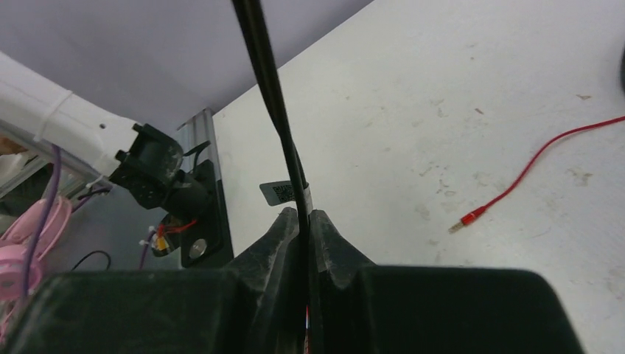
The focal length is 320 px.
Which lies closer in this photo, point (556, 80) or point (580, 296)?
point (580, 296)

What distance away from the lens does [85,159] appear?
38.0 cm

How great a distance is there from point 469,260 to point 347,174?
174 mm

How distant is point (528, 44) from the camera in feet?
1.26

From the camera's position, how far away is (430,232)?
30.9 cm

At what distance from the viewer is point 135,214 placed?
59.7 centimetres

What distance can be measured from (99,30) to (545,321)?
0.72 metres

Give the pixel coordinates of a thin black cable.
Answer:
[269, 82]

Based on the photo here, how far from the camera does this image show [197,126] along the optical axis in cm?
68.2

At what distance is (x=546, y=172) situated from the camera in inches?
11.34

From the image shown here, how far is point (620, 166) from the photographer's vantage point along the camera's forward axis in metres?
0.26

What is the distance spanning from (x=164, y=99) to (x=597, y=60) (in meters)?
0.70

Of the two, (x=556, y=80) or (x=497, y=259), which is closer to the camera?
(x=497, y=259)

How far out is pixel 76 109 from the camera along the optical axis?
14.29 inches

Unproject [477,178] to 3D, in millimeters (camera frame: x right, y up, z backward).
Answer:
(166, -2, -317)

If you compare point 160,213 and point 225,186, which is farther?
point 160,213

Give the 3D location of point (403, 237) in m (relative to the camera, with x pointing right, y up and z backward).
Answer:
(0.093, -0.061, -0.319)

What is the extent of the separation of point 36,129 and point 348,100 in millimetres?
396
